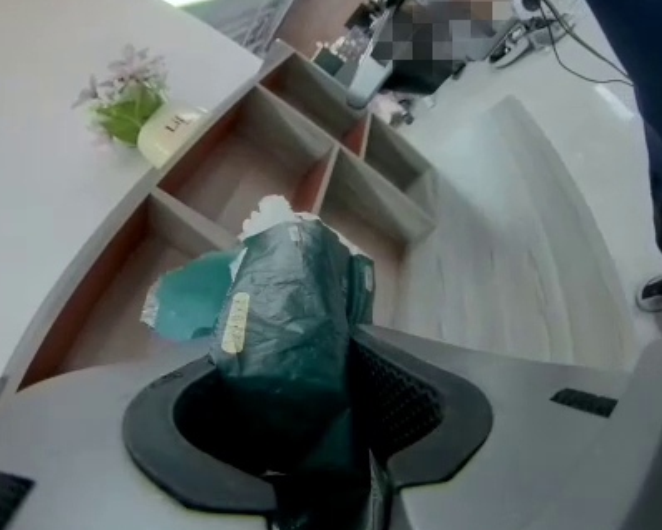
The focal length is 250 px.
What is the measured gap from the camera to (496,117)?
577 mm

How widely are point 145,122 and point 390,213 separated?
0.559 meters

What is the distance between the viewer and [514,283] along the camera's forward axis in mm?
408

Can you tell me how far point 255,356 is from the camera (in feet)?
0.266

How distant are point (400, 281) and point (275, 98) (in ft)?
1.706

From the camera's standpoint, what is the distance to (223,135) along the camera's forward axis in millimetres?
437

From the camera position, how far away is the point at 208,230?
11.05 inches

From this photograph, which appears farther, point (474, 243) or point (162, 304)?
point (474, 243)

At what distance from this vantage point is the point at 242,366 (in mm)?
79

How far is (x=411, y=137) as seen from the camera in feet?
7.921

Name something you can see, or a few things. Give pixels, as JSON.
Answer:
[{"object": "shelf", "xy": [311, 171]}]

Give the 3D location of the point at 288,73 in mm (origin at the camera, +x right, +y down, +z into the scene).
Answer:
(-108, -529, 559)

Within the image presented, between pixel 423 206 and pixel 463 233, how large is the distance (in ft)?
0.609

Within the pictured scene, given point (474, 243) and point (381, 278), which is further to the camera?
point (381, 278)

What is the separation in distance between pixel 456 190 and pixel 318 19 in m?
5.149

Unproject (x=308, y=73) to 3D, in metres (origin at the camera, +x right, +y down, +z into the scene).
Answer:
(-0.050, -0.519, 0.556)

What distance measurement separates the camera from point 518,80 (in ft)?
4.540

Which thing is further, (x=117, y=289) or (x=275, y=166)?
(x=275, y=166)
